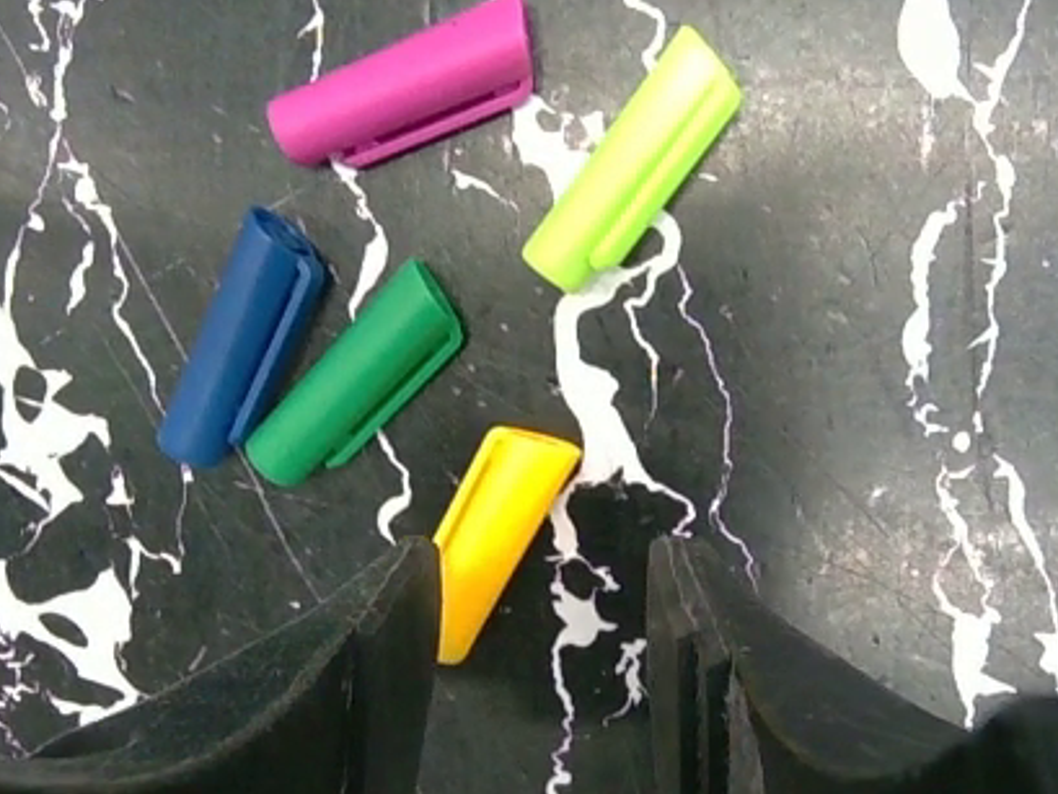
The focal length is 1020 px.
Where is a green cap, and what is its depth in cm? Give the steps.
Location: (402, 340)
Edge pixels: (263, 475), (443, 296)
Size in the image = √((443 - 263)² + (475 - 296)²) = 254 px
True size ≈ 4.1 cm
Depth = focal length × true size / size in the image = 1020 × 4.1 / 254 = 16.5 cm
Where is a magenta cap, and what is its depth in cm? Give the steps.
Location: (459, 71)
Edge pixels: (284, 152), (529, 40)
Size in the image = √((529 - 284)² + (152 - 40)²) = 269 px
True size ≈ 4.0 cm
Depth = focal length × true size / size in the image = 1020 × 4.0 / 269 = 15.2 cm
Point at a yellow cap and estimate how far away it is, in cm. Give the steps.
Location: (523, 469)
Edge pixels: (445, 517), (519, 560)
Size in the image = √((519 - 445)² + (560 - 517)²) = 86 px
True size ≈ 1.4 cm
Depth = focal length × true size / size in the image = 1020 × 1.4 / 86 = 16.6 cm
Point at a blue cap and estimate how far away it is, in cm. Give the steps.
Location: (275, 278)
Edge pixels: (199, 464), (294, 229)
Size in the image = √((294 - 199)² + (464 - 229)²) = 253 px
True size ≈ 4.1 cm
Depth = focal length × true size / size in the image = 1020 × 4.1 / 253 = 16.5 cm
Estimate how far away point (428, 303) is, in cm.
15.3
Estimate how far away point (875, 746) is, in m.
0.071
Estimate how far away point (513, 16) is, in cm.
14.3
